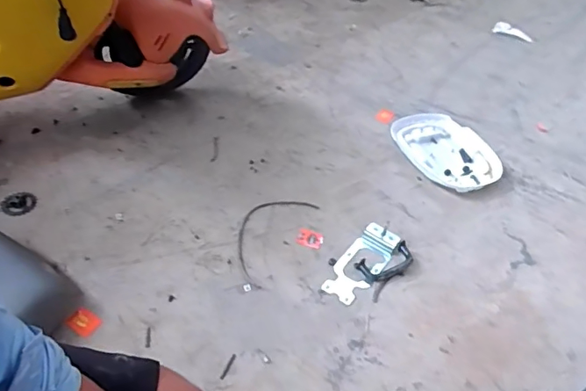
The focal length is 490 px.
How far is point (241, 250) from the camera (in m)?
1.302
